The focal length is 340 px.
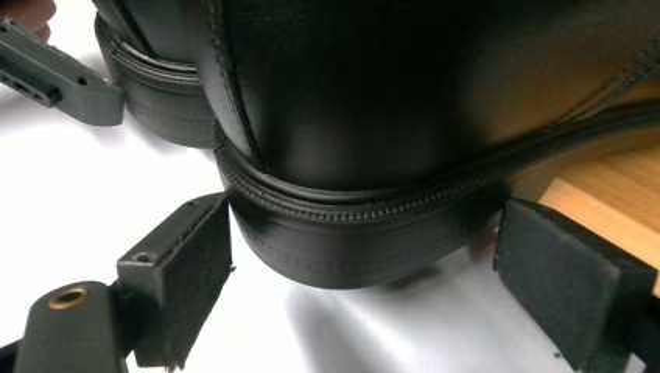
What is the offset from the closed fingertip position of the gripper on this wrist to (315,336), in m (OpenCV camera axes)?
(-0.014, 0.047, 0.008)

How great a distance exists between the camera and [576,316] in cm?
6.8

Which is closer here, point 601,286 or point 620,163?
point 601,286

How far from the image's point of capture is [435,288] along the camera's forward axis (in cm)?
12.3

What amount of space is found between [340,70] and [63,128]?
22.8 cm

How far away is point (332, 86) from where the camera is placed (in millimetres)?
66

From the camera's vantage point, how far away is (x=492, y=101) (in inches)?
2.99

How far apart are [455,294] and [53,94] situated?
0.17m

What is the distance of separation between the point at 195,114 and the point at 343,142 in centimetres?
11.2

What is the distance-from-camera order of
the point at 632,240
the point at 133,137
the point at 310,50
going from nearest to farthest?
the point at 310,50
the point at 632,240
the point at 133,137

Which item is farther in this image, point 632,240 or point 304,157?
point 632,240

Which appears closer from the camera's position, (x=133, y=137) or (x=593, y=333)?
(x=593, y=333)

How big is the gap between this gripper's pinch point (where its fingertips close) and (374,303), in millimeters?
39

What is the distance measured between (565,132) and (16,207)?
0.25 meters

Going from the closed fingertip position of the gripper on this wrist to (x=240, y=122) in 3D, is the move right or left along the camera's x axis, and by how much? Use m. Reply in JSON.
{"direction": "left", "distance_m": 0.026}

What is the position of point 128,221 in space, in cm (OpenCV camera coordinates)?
(-9.8, 1.7, 16.5)

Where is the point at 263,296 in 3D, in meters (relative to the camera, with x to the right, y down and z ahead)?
(-0.026, 0.043, 0.133)

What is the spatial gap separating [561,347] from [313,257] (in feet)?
0.19

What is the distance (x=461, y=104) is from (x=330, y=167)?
32 mm

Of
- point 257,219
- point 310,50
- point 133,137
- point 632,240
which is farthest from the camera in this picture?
point 133,137

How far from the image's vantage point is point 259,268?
140mm

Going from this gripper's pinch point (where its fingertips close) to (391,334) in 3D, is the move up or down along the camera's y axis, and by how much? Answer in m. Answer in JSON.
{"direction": "down", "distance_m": 0.045}

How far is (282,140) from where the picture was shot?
0.221 ft

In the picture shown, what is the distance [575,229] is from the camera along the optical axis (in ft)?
0.24

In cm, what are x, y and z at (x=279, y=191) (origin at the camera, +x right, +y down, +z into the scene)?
(-1.2, 0.1, 7.8)

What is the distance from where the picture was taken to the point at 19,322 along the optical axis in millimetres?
140

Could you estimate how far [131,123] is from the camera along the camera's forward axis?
0.675 feet
